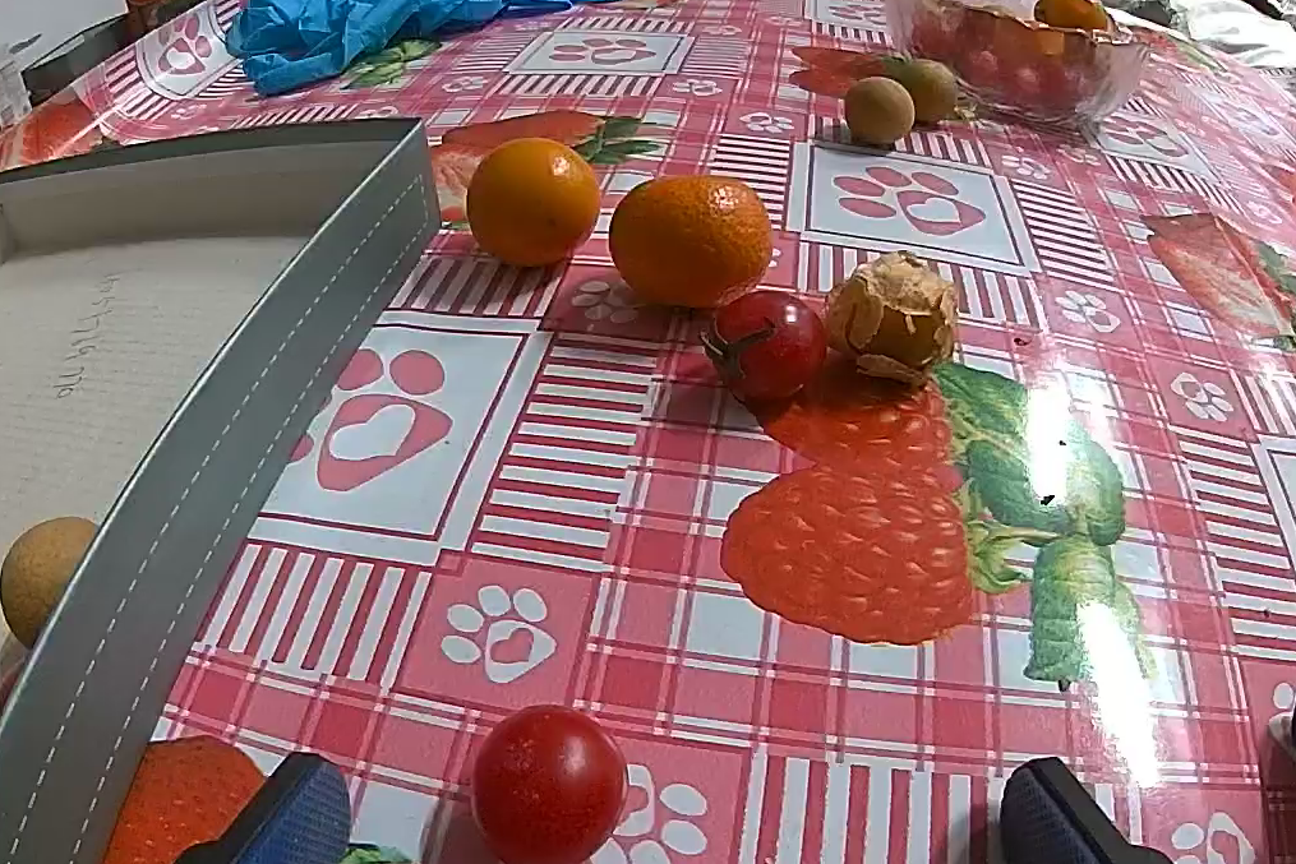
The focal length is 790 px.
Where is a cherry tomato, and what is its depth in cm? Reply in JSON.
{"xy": [549, 789], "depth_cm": 9.7}
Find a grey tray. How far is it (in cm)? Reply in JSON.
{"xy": [247, 393], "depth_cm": 13.3}
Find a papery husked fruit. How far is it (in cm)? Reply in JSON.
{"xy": [895, 318], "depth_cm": 15.2}
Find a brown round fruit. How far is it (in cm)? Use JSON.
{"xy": [45, 578], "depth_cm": 10.4}
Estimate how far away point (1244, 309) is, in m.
0.20
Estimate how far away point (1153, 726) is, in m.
0.12
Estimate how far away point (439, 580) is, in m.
0.14
